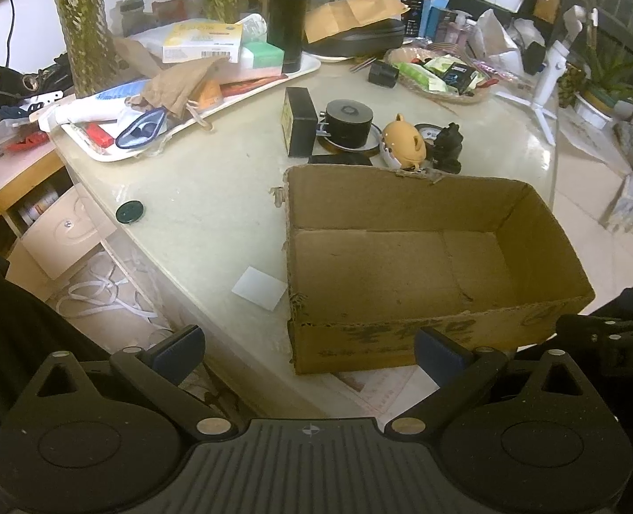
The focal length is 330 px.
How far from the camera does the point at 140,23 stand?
0.60 metres

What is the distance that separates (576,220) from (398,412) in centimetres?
141.2

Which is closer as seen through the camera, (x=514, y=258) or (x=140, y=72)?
(x=514, y=258)

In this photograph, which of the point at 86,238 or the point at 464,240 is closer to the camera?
the point at 464,240

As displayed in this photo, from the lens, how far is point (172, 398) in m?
0.07

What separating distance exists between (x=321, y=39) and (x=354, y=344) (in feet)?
1.78

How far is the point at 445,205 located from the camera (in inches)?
11.21

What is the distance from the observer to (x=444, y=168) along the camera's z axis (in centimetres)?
37.7

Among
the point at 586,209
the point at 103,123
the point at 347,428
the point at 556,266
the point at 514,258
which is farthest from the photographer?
the point at 586,209

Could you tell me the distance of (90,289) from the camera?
69.9 centimetres

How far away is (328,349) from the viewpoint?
0.614ft

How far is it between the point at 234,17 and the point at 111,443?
2.142 ft

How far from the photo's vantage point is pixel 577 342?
0.484 ft

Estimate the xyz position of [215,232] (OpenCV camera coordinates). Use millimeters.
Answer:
(-92, -22, 292)

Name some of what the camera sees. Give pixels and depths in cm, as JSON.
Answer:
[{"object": "black disc", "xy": [130, 211], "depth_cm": 29.2}, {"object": "black block", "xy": [299, 119], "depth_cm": 32.6}, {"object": "white tray", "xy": [264, 84], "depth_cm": 45.2}, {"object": "black flask", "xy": [286, 11], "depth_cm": 42.5}, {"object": "black cylinder", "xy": [349, 121], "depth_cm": 35.9}]

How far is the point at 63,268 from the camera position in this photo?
0.64 metres

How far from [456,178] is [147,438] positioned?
11.04 inches

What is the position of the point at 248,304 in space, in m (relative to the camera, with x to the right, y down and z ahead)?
(-0.053, 0.038, 0.252)
